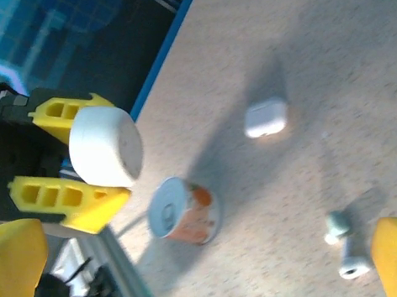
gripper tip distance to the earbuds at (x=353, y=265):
22.1 cm
